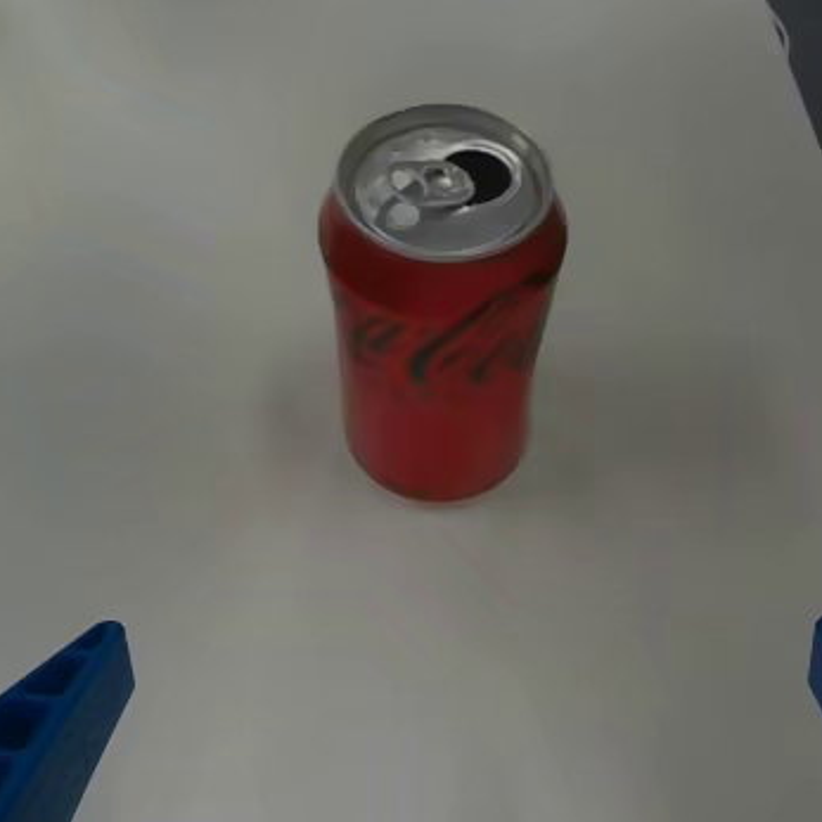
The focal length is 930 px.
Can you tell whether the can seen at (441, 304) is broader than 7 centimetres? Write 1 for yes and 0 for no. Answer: 0
